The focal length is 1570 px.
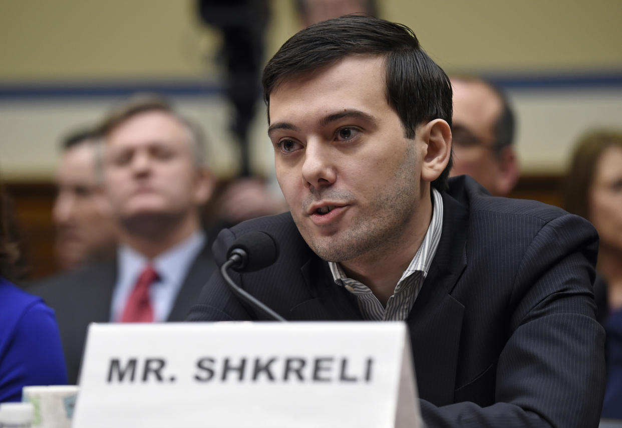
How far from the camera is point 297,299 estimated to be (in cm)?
316

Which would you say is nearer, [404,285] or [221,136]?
[404,285]

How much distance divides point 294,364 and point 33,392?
0.48 m

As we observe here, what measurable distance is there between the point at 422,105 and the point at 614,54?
6.85m

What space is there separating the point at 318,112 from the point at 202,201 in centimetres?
346

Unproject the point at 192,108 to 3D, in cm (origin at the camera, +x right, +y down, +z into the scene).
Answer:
(-79, -70, 1038)

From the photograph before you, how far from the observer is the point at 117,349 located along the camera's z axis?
2100mm

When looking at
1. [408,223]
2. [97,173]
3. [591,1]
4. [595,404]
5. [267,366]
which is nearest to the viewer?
[267,366]

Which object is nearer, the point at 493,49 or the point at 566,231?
the point at 566,231

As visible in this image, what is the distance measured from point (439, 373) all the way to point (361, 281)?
1.20 ft

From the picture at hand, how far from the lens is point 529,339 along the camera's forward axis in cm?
268

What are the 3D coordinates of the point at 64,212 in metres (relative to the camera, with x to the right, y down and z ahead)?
(-1.18, -0.01, 7.51)

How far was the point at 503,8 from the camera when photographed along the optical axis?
9906mm

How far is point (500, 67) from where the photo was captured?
991 cm

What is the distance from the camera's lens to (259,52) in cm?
726

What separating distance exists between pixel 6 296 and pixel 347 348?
195 cm

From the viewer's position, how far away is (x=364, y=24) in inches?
119

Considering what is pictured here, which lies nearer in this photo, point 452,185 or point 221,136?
point 452,185

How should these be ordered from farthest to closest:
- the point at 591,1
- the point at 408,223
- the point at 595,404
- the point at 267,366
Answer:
the point at 591,1, the point at 408,223, the point at 595,404, the point at 267,366

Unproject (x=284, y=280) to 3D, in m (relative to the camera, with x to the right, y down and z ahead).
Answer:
(-0.05, 0.14, 3.22)

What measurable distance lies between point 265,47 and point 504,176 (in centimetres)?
237

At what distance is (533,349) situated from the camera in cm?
263

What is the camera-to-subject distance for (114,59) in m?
10.7
